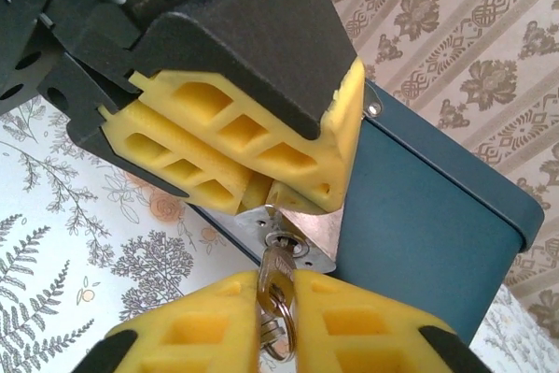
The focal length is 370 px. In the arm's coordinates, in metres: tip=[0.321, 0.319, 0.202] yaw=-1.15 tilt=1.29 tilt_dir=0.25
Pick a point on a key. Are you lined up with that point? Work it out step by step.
Key: at (276, 271)
Going straight down, the gripper lands at: (276, 287)
Gap right in the image ≈ -0.004 m
Gap up in the image ≈ 0.000 m
Image right, in the arm's axes = (cos(yaw), sin(yaw)) = (cos(-1.15), sin(-1.15)) = (0.408, -0.913)
Image up, in the arm's axes = (-sin(yaw), cos(yaw)) = (0.913, 0.408)
Move = gap right * image right + gap up * image up = -0.004 * (0.408, -0.913) + 0.000 * (0.913, 0.408) = (-0.002, 0.004) m
Goal = tip + move = (0.321, 0.319) + (-0.002, 0.004) = (0.319, 0.323) m
Distance to move = sqrt((-0.002)^2 + 0.004^2) = 0.004 m
Lined up (within 0.02 m)? 0.004 < 0.02, so yes
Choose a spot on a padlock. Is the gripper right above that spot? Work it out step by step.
Padlock: at (316, 234)
Going straight down, the gripper lands at: (276, 287)
Gap right in the image ≈ 0.008 m
Gap up in the image ≈ 0.012 m
Image right, in the arm's axes = (cos(yaw), sin(yaw)) = (cos(-1.15), sin(-1.15)) = (0.408, -0.913)
Image up, in the arm's axes = (-sin(yaw), cos(yaw)) = (0.913, 0.408)
Move = gap right * image right + gap up * image up = 0.008 * (0.408, -0.913) + 0.012 * (0.913, 0.408) = (0.014, -0.002) m
Goal = tip + move = (0.321, 0.319) + (0.014, -0.002) = (0.335, 0.317) m
Distance to move = sqrt(0.014^2 + (-0.002)^2) = 0.014 m
Lined up (within 0.02 m)? 0.014 < 0.02, so yes
